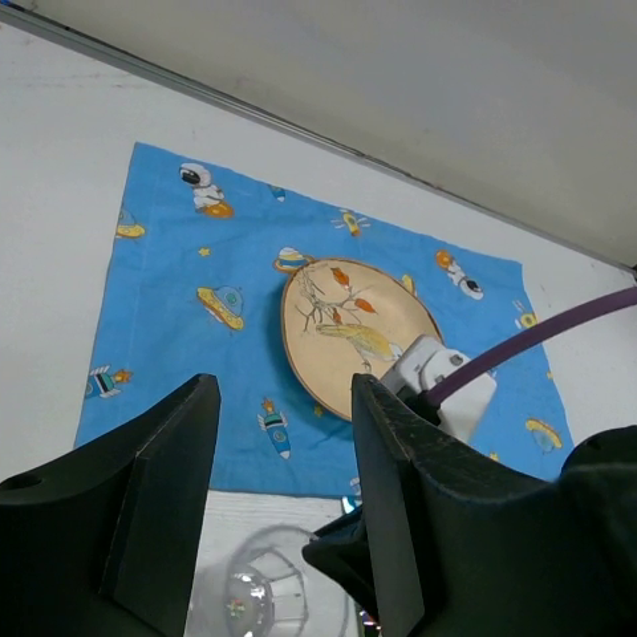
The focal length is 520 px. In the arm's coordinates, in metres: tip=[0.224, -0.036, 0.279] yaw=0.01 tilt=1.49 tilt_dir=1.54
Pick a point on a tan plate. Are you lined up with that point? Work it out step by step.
Tan plate: at (349, 319)
Where the gripper would land if lowered vertically: (127, 552)
Gap right in the image ≈ 0.185 m
Gap up in the image ≈ 0.244 m
Image right, in the arm's axes = (cos(yaw), sin(yaw)) = (cos(0.01), sin(0.01)) = (1.000, 0.010)
Image up, in the arm's axes = (-sin(yaw), cos(yaw)) = (-0.010, 1.000)
Move = gap right × image right + gap up × image up = 0.185 × (1.000, 0.010) + 0.244 × (-0.010, 1.000) = (0.183, 0.246) m
Target = tip + move = (0.224, -0.036) + (0.183, 0.246) = (0.407, 0.210) m
Length of the move = √(0.183² + 0.246²) = 0.307 m
Lined up (within 0.02 m)? 0.307 ≥ 0.02, so no
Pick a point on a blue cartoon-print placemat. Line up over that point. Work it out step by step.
Blue cartoon-print placemat: at (211, 239)
Where the gripper would land if lowered vertically: (127, 552)
Gap right in the image ≈ 0.030 m
Gap up in the image ≈ 0.300 m
Image right, in the arm's axes = (cos(yaw), sin(yaw)) = (cos(0.01), sin(0.01)) = (1.000, 0.010)
Image up, in the arm's axes = (-sin(yaw), cos(yaw)) = (-0.010, 1.000)
Move = gap right × image right + gap up × image up = 0.030 × (1.000, 0.010) + 0.300 × (-0.010, 1.000) = (0.027, 0.300) m
Target = tip + move = (0.224, -0.036) + (0.027, 0.300) = (0.251, 0.264) m
Length of the move = √(0.027² + 0.300²) = 0.301 m
Lined up to begin with (within 0.02 m)? 0.301 ≥ 0.02, so no
